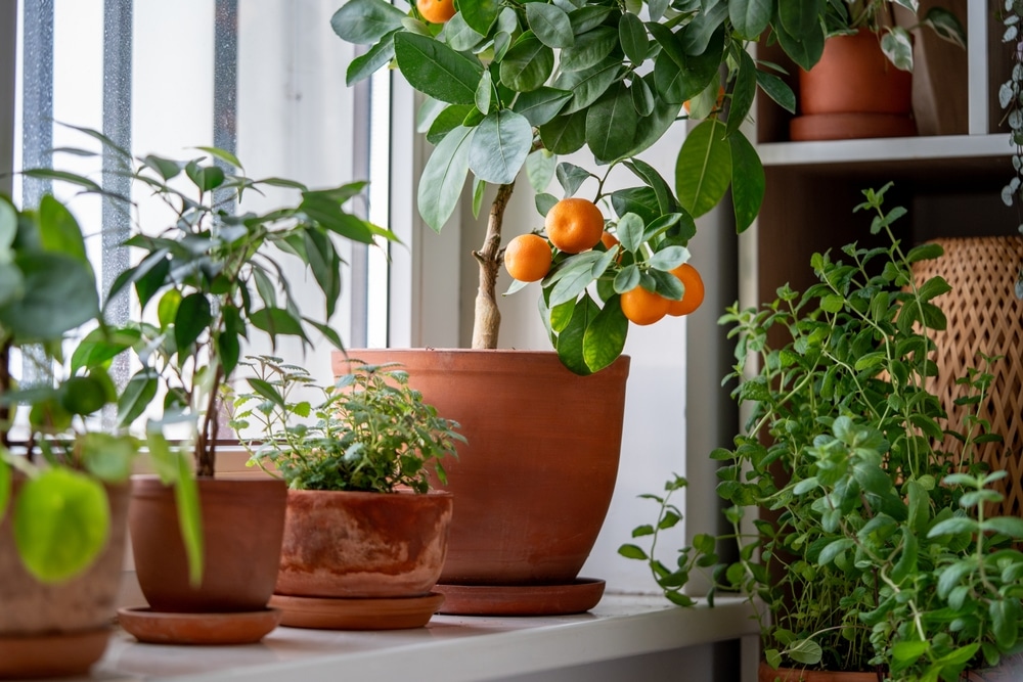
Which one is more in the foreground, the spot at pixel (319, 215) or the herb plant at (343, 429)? The spot at pixel (319, 215)
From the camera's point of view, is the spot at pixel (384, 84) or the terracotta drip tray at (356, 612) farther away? The spot at pixel (384, 84)
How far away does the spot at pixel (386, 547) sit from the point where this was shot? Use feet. 4.0ft
